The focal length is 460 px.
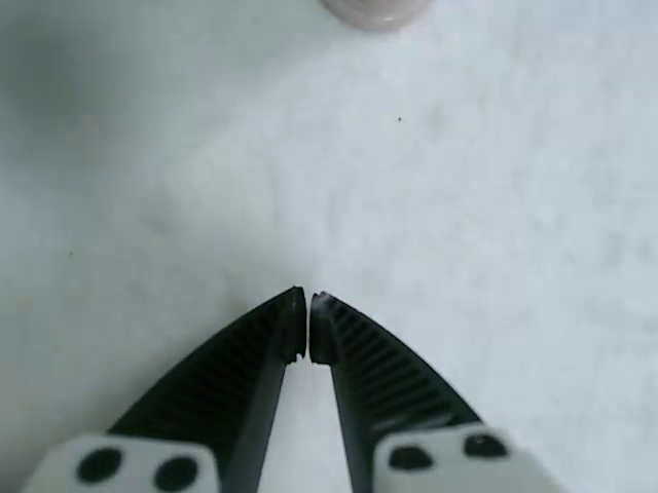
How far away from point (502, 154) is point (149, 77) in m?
0.110

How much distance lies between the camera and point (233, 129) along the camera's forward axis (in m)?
0.139

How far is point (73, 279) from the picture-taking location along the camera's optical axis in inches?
5.15

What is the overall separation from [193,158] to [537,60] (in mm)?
113

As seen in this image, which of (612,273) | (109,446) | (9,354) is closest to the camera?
(109,446)

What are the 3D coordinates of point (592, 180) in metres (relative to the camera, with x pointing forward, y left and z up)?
(0.149, -0.081, 0.021)

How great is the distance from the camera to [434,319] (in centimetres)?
14.1

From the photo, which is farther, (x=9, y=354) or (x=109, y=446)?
(x=9, y=354)

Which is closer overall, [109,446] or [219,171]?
[109,446]

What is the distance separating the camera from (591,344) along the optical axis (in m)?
0.145

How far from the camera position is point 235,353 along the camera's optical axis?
0.348 ft

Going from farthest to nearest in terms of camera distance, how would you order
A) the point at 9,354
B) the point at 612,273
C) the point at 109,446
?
the point at 612,273 > the point at 9,354 > the point at 109,446

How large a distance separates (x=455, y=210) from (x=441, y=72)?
0.144 ft

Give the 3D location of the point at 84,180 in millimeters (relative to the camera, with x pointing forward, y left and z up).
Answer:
(133, 73, 19)

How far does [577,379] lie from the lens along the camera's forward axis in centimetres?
14.5

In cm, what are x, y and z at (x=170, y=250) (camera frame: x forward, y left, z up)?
(13.4, 4.9, -0.1)

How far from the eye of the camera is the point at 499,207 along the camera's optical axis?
145mm

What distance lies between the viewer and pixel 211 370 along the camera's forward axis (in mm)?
100

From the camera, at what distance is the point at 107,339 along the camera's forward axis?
0.429 ft

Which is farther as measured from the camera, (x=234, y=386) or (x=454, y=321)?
(x=454, y=321)

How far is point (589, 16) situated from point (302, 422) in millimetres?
158

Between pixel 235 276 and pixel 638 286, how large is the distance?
0.126 meters

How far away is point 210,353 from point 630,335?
5.05 inches
